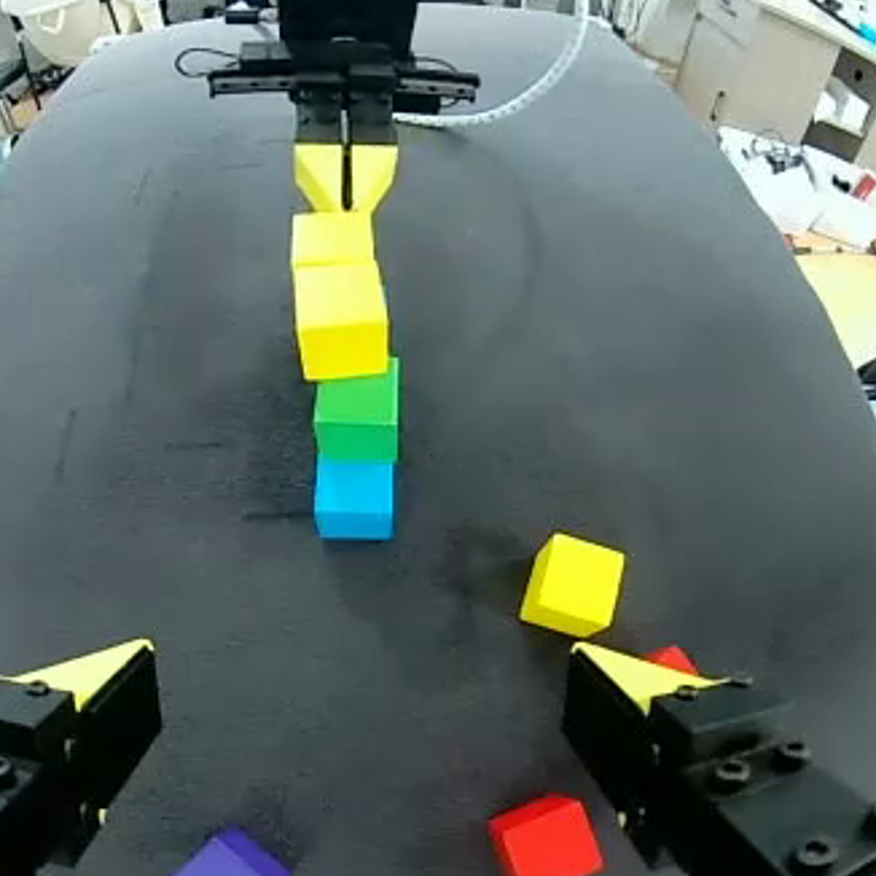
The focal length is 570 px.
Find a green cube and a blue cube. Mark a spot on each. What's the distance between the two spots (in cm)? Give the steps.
Green cube: at (353, 407), depth ≈ 20.3 cm
Blue cube: at (353, 493), depth ≈ 21.8 cm
Offset in the image plane ≈ 3.2 cm
Depth offset = 21.8 - 20.3 = 1.5 cm
Total distance = √(offset in the image plane² + depth offset²) = √(3.2² + 1.5²) = 3.5 cm
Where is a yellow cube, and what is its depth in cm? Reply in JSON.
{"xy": [576, 579], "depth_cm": 20.0}
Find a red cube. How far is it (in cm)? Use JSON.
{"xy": [544, 842], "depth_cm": 15.3}
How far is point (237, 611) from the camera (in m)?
0.227
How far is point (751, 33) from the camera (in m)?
1.091
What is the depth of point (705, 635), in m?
0.212
